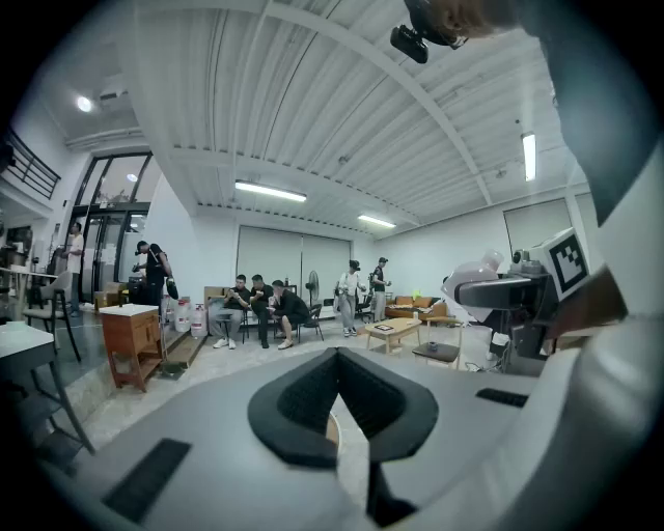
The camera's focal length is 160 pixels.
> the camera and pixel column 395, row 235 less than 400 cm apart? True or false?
False
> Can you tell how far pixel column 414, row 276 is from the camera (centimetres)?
Roughly 415.0 cm
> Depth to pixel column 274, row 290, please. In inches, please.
Roughly 97.6 in
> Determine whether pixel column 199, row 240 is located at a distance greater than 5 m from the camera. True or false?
False
